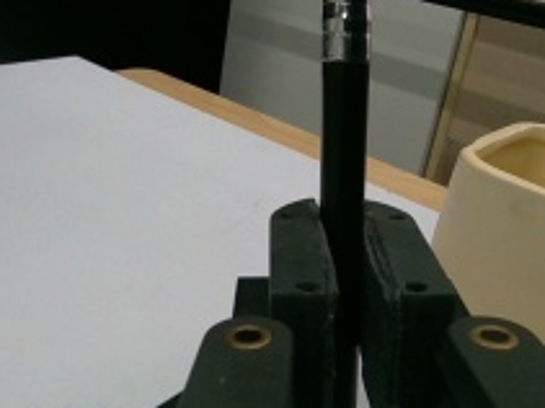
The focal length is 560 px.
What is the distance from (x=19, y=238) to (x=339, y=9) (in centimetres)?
27.0

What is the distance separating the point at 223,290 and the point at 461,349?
0.228 metres

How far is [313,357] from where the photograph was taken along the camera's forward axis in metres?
0.076

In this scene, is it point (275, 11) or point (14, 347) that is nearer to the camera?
point (14, 347)

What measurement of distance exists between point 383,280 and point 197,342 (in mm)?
185

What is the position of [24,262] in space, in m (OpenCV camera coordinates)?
(-0.127, 0.030, 0.290)

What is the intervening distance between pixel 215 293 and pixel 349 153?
0.680 feet

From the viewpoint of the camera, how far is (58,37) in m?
1.391

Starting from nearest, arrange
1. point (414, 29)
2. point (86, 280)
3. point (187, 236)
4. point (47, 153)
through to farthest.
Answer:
1. point (86, 280)
2. point (187, 236)
3. point (47, 153)
4. point (414, 29)

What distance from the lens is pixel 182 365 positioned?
237 mm

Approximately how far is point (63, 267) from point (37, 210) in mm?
64

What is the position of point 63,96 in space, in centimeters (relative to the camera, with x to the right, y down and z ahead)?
(-18.9, -9.7, 51.6)

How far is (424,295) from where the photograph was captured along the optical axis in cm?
7.4

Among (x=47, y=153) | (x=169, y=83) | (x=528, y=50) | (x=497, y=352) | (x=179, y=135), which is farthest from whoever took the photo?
(x=528, y=50)

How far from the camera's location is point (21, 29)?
4.296ft

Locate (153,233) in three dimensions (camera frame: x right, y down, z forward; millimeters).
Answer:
(-69, 17, 328)

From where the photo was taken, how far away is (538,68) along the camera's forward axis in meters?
1.271

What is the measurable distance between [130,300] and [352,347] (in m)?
0.200

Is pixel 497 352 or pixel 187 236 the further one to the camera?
pixel 187 236

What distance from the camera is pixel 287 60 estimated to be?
1.709m

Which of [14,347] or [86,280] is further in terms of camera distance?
[86,280]

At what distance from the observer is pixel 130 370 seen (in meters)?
0.232

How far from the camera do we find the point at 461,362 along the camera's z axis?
0.066 meters
